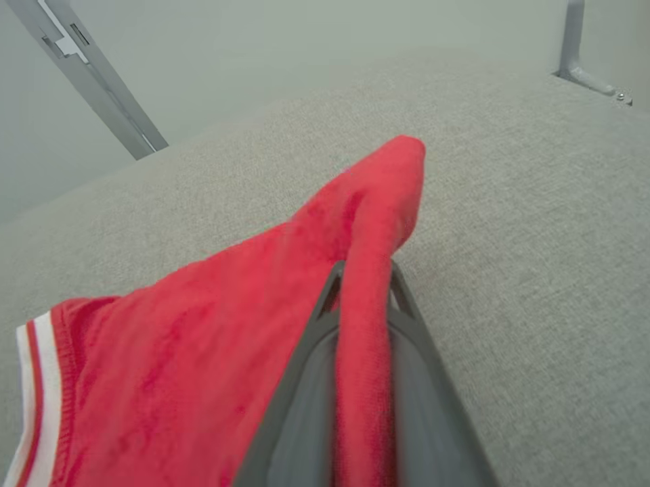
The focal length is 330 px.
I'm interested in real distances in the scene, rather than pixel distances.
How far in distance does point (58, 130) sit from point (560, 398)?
2.727ft

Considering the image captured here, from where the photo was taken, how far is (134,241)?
0.863ft

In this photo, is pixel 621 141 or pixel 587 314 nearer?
pixel 587 314

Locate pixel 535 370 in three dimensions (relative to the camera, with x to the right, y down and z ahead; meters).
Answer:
(0.084, 0.051, 0.126)

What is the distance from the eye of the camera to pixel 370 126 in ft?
0.92

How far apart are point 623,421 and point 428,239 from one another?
0.11 m

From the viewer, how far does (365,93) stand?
33.3 cm

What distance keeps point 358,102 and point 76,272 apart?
10.90 inches

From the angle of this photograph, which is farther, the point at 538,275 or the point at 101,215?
the point at 101,215

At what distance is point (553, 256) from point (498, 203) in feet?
0.15

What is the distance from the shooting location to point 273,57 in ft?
2.16

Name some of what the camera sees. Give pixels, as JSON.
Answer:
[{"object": "red garment", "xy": [187, 352]}]

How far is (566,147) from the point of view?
0.20m

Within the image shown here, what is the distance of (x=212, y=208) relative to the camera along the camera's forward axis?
0.26 metres

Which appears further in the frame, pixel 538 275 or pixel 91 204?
pixel 91 204

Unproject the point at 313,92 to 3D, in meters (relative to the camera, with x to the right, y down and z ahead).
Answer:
(-0.012, -0.171, 0.376)

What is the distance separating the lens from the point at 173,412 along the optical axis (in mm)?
133

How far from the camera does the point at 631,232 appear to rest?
0.15 meters
